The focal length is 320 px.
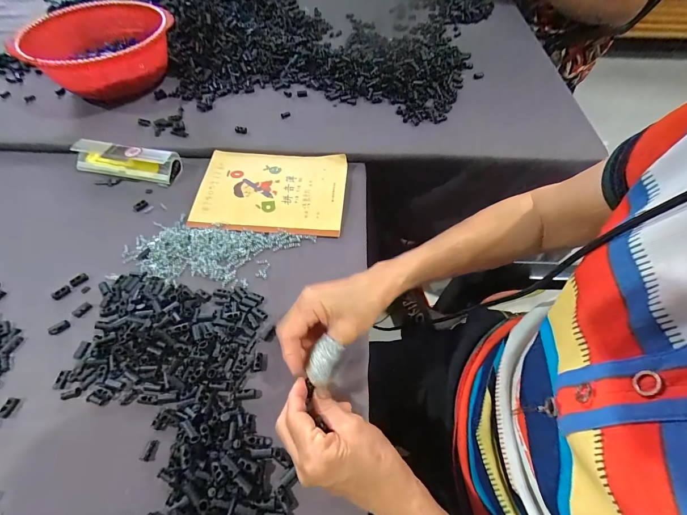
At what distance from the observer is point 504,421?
299 millimetres

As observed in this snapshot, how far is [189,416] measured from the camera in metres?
0.299

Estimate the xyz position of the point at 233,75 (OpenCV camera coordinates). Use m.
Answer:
(-0.208, -0.345, 0.603)

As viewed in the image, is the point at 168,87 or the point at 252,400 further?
the point at 168,87

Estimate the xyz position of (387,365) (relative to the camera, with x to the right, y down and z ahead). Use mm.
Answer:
(64, 157, 462)

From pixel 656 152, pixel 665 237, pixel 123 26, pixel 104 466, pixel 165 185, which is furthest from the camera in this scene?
pixel 123 26

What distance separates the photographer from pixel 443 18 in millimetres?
758

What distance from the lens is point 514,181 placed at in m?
0.519

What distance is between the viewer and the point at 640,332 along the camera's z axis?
196mm

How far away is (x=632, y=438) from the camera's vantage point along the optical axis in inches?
6.94

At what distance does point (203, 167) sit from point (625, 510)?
578 millimetres

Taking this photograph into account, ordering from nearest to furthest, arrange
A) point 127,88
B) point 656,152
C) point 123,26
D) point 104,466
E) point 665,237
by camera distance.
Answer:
point 665,237 < point 656,152 < point 104,466 < point 127,88 < point 123,26

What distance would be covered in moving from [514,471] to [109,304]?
17.71 inches

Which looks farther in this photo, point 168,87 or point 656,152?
point 168,87

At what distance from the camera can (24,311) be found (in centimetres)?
37.4

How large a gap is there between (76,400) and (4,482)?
0.076m

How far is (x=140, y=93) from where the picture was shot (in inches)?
22.44

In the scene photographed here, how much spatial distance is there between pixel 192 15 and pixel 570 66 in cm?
99.3

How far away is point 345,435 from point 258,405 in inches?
4.33

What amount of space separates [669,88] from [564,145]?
4.051ft

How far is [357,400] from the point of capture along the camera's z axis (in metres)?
0.315

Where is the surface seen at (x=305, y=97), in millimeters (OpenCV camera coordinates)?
(-69, -291, 580)
